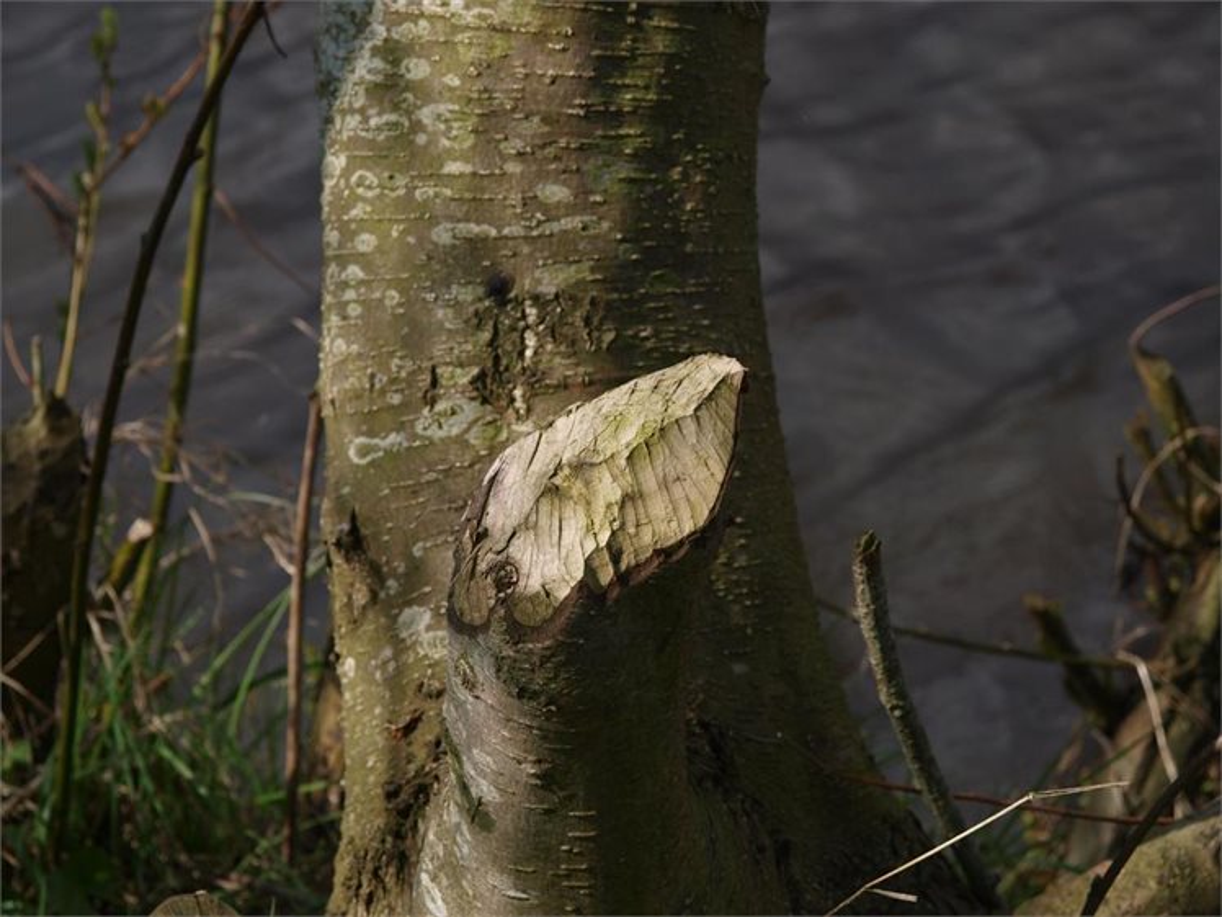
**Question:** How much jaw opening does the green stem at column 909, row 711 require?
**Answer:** 12 millimetres.

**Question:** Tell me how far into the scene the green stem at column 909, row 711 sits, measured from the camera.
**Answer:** 1123 millimetres.

